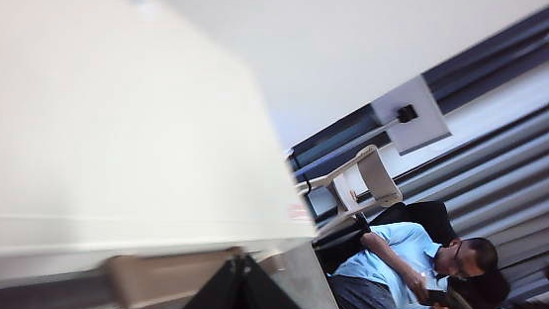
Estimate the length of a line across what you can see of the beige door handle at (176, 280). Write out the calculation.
Actual size ~ 2.5 cm
Endpoints: (175, 255), (178, 298)
Apparent size = sqrt((178 - 175)**2 + (298 - 255)**2) = 43 px
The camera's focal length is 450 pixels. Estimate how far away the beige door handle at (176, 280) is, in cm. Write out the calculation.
Distance from the camera = focal length * actual size / apparent size = 450 * 2.5 / 43 = 26.2 cm
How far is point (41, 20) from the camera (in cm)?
23.0
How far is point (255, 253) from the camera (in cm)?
37.4
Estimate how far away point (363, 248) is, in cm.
225.8
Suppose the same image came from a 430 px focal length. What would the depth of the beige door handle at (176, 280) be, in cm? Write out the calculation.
Distance from the camera = focal length * actual size / apparent size = 430 * 2.5 / 43 = 25.0 cm
